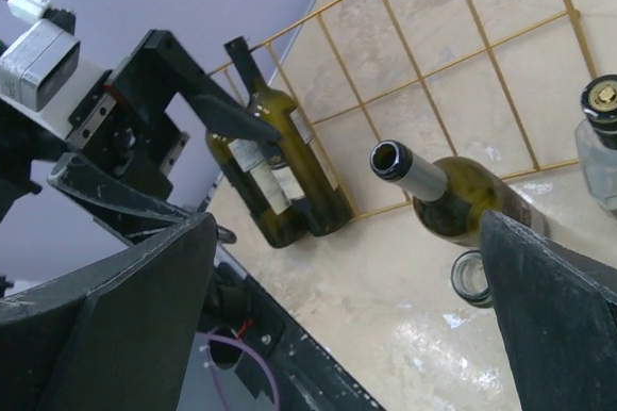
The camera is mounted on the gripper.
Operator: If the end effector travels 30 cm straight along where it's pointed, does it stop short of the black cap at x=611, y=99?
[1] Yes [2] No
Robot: 2
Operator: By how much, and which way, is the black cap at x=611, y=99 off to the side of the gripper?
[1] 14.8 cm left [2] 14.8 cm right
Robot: 2
